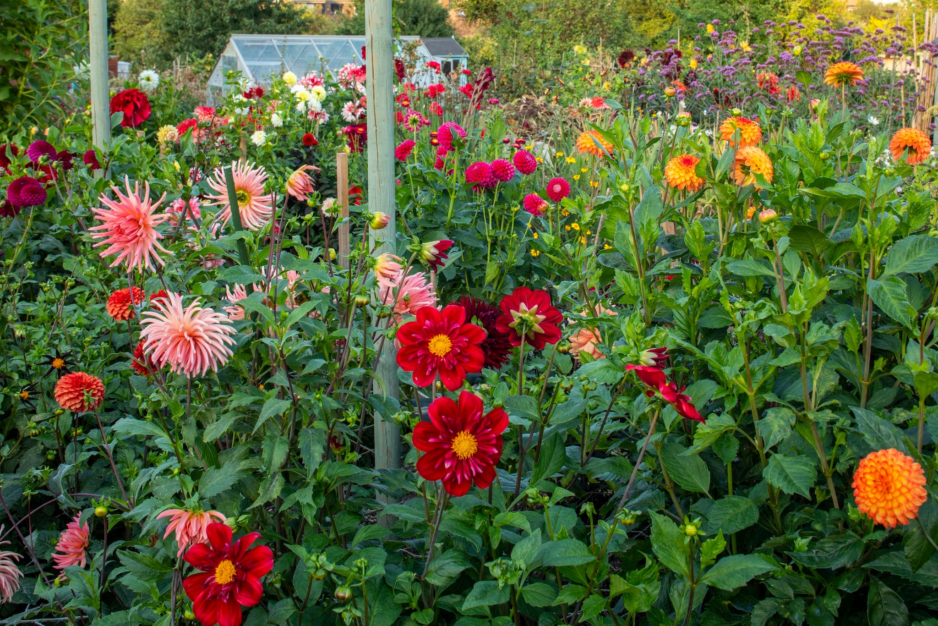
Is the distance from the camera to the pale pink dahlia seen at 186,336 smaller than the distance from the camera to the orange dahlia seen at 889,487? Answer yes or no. no
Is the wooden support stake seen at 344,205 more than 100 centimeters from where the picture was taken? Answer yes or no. yes
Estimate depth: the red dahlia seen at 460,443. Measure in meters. about 1.021 meters
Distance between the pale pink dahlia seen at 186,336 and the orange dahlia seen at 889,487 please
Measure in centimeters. about 80.5 centimeters
